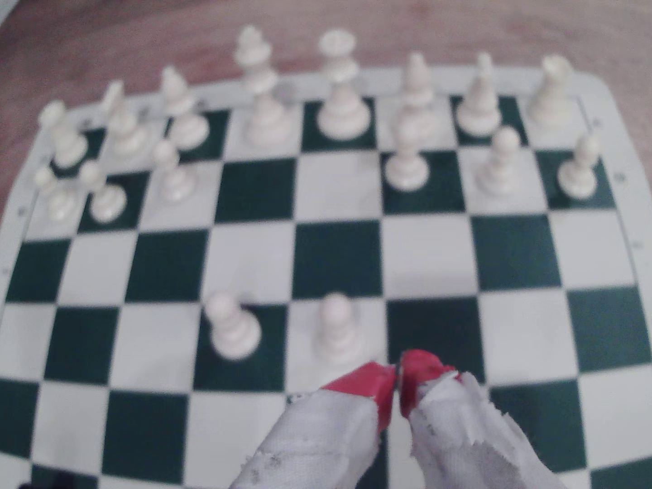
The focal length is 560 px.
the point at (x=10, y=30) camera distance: 35.9 centimeters
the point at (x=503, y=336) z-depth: 19.4 centimeters
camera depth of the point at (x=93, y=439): 18.7 centimeters
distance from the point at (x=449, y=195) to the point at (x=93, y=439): 17.6 centimeters
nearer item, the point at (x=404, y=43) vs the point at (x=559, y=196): The point at (x=559, y=196)
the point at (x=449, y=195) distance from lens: 22.6 centimeters
